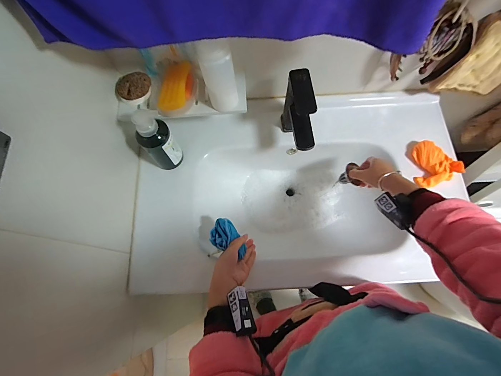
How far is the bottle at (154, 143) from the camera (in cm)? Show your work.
Edge pixels: (134, 111), (178, 165)
True size: about 15.2 cm
Size in pixels = sqrt((178 - 134)^2 + (165 - 111)^2) = 70 px
Focal length: about 270 px
Distance = focal length * true size / size in pixels = 270 * 15.2 / 70 = 58.6 cm
